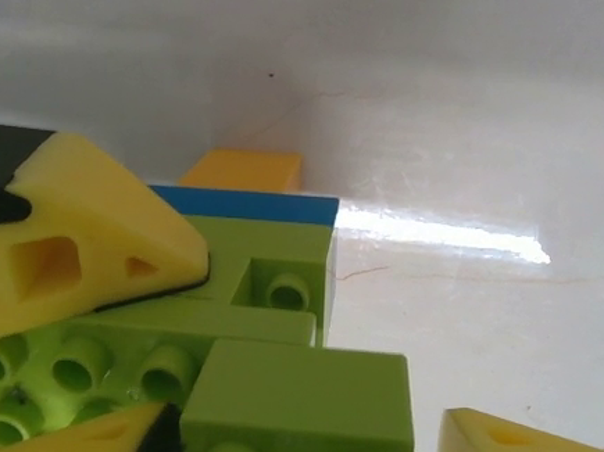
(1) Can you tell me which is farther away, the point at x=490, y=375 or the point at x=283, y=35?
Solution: the point at x=490, y=375
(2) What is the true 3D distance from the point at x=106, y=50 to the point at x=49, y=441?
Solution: 14.2 centimeters
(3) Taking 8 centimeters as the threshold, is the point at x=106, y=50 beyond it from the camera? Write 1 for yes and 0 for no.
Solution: 1
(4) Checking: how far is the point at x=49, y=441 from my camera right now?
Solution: 7.5 centimeters
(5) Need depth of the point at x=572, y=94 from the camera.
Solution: 16.5 centimeters
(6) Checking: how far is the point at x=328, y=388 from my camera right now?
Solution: 8.0 centimeters
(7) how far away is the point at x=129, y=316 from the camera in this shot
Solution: 9.6 centimeters
